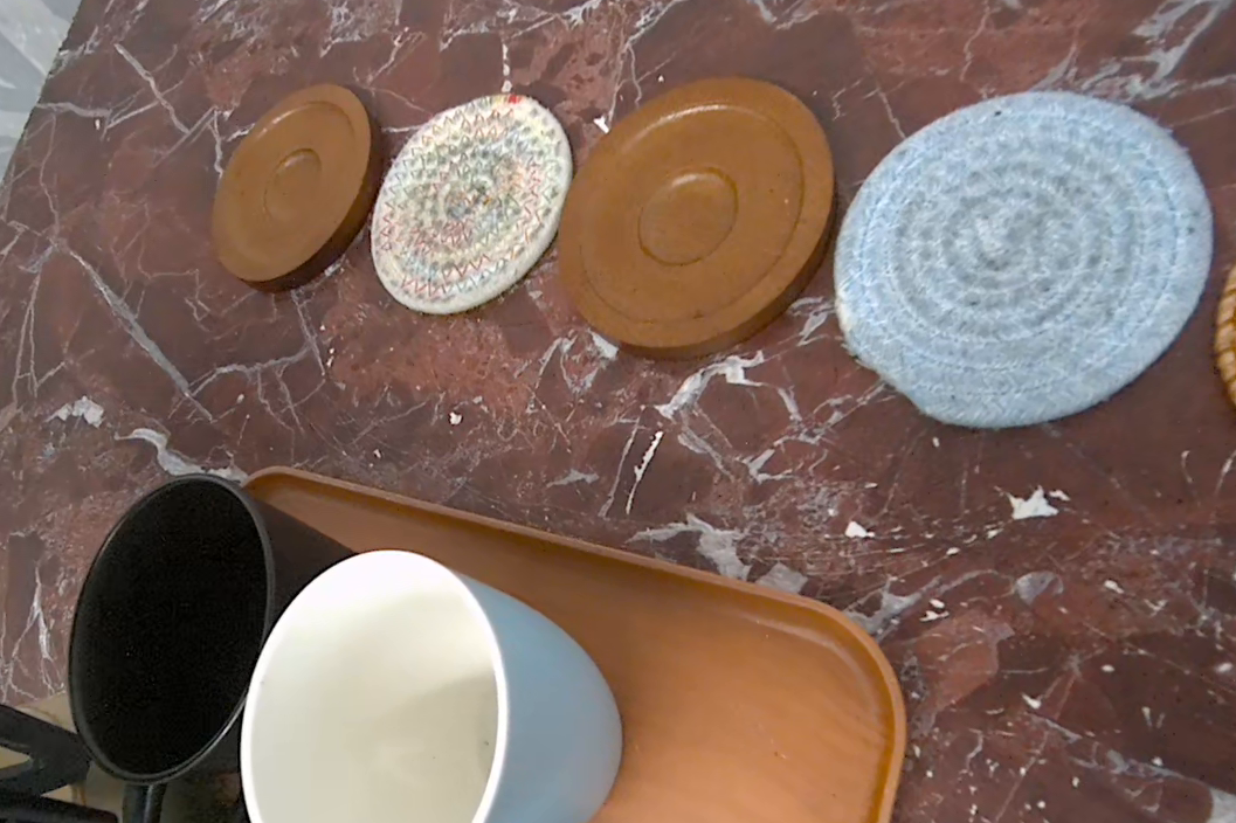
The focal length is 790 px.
distance between the small brown coaster seen at column 694, row 233 and the light blue cup seen at column 428, row 759 (inches):
8
the grey-blue coaster seen at column 1029, row 228 to the black cup seen at column 202, row 564 straight line (inches):
12
gripper opening for the small brown coaster seen at column 694, row 233 (inches):
4
nearer of the small brown coaster seen at column 694, row 233 and the grey-blue coaster seen at column 1029, row 228:
grey-blue coaster
